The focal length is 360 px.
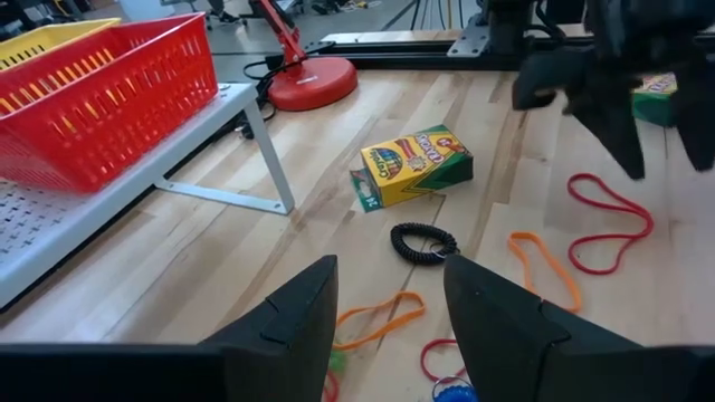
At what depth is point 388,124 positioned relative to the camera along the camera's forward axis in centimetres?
47.4

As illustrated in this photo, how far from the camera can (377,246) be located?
1.059 feet

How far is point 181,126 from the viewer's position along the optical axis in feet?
0.852

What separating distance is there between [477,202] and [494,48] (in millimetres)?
298

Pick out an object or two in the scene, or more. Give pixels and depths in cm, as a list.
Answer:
- black coil (422,241): 31.5 cm

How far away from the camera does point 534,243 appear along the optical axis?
29.1 centimetres

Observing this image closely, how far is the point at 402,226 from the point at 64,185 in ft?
0.797

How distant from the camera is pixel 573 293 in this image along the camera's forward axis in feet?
0.831

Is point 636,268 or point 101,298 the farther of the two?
point 101,298

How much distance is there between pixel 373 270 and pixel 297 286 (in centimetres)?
22.7

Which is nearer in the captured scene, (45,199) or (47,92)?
(45,199)

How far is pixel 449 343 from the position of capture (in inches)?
9.62

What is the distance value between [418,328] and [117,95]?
243mm

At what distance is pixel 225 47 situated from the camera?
3894 mm

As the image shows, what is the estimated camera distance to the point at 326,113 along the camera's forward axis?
53.3 centimetres

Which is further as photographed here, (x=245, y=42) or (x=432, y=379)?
(x=245, y=42)

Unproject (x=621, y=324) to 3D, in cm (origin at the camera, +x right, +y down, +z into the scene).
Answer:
(16.9, 7.7, 23.1)

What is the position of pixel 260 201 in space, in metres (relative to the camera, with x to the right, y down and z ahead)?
(-0.111, -0.003, 0.401)
